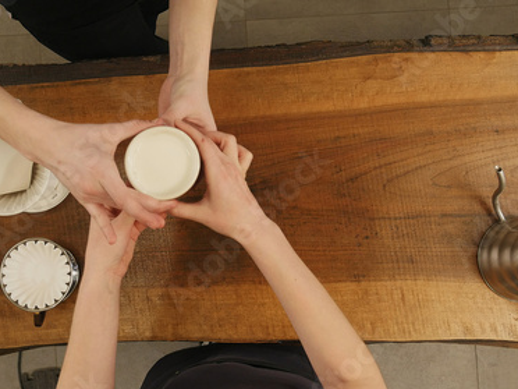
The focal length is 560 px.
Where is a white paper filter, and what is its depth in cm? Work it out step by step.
Pixel: (36, 275)
Endpoints: (2, 282), (70, 267)
Size in pixels = sqrt((70 - 2)^2 + (282 - 267)^2) = 70 px
Real size: about 10.8 cm
Depth = focal length * real size / size in pixels = 560 * 10.8 / 70 = 86.4 cm
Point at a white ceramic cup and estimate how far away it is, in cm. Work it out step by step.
Pixel: (162, 162)
Endpoints: (126, 154), (198, 170)
Size in pixels = sqrt((198 - 126)^2 + (170 - 154)^2) = 74 px
Real size: about 9.0 cm
Depth = focal length * real size / size in pixels = 560 * 9.0 / 74 = 68.1 cm
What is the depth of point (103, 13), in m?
1.013
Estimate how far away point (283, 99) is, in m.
0.899
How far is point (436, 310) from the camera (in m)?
0.868
